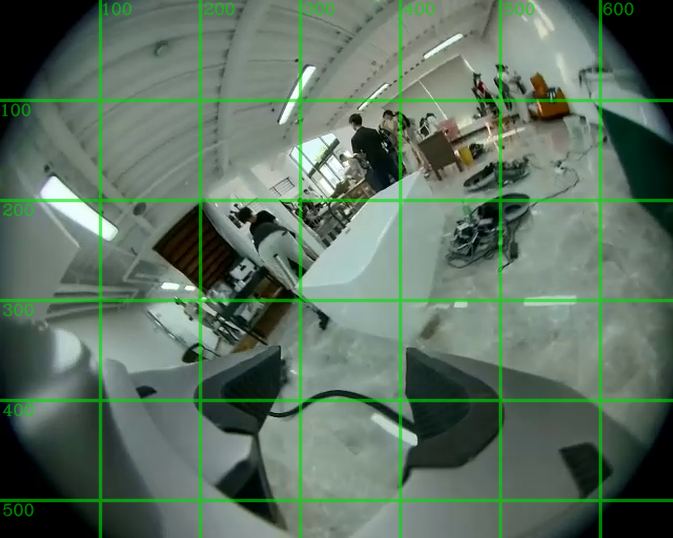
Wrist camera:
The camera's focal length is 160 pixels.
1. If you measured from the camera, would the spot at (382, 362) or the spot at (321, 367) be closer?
the spot at (382, 362)
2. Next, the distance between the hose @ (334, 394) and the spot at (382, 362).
405 mm
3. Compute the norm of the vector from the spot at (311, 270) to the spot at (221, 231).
3480 mm
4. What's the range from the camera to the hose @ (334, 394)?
918 mm
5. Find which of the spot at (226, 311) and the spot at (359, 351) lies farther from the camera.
the spot at (226, 311)
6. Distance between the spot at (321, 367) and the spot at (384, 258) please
1036 mm
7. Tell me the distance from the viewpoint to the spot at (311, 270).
1246 mm
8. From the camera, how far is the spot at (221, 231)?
3300 mm
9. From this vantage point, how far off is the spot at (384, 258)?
733 mm
